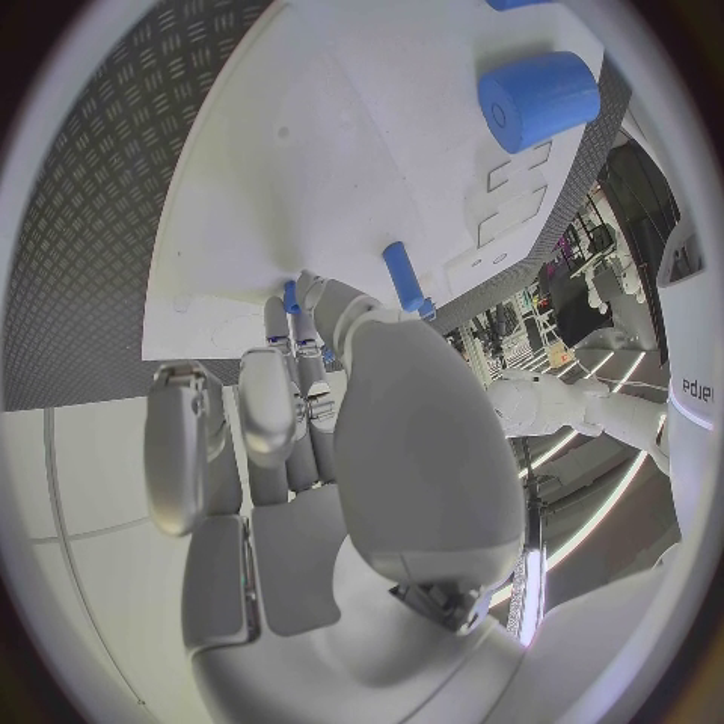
camera-nearest of the board at [302, 168] and point [282, 220] ... The board at [302, 168].
range to point [436, 246] ... 16.8 centimetres.
nearer to lens (point [406, 291] / point [305, 195]) ... Point [305, 195].
viewer distance to point [441, 163] ... 9.1 centimetres.
point [234, 199] distance to camera ... 7.2 centimetres.
camera range to point [175, 299] ... 10.0 centimetres.
the board at [302, 168] → point [406, 291] length ... 8.7 centimetres.
dist point [436, 246] to point [441, 163] ... 8.2 centimetres.
